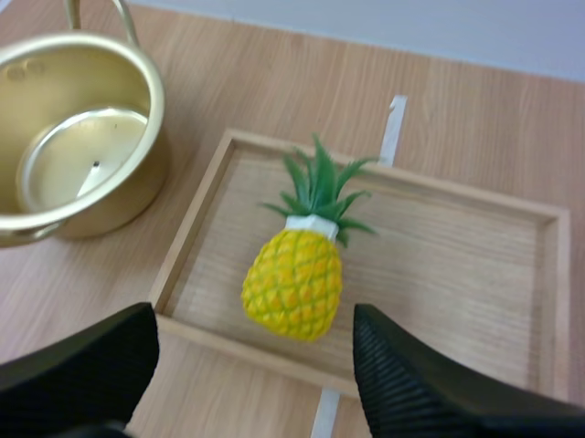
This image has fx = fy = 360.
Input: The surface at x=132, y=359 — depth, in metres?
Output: 0.099
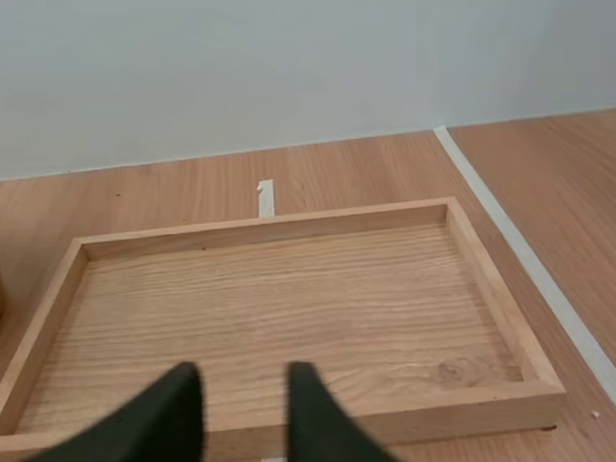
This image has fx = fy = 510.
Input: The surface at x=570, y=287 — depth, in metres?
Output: 0.297
